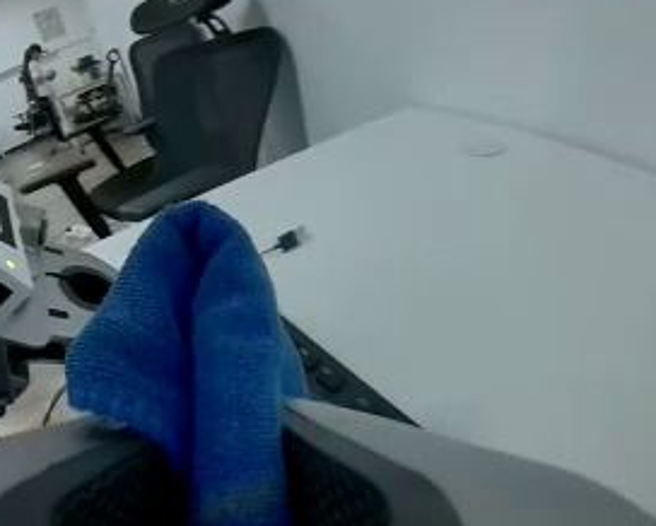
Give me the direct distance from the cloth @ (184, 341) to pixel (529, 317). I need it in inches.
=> 9.7 in.
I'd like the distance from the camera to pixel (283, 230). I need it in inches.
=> 15.1 in.
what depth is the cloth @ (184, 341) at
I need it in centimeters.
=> 9.4 cm.
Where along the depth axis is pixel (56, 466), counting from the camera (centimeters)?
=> 5.7 cm.
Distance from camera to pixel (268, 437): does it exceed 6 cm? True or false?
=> True.
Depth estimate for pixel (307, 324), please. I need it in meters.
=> 0.283 m.
